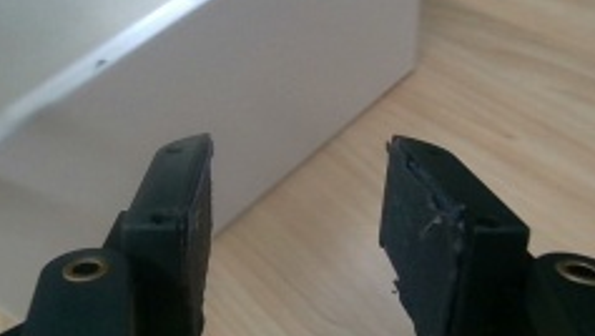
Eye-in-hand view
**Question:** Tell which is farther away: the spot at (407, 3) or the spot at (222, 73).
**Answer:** spot at (407, 3)

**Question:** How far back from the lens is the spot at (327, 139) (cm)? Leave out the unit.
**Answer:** 34.1

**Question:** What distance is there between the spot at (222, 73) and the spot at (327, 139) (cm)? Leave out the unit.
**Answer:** 11.4

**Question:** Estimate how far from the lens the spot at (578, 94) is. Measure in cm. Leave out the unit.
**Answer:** 34.8

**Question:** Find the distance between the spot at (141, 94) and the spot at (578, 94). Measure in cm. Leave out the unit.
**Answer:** 26.8

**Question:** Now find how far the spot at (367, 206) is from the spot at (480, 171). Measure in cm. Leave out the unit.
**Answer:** 6.8

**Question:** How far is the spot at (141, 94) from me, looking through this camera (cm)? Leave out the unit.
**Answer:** 21.5

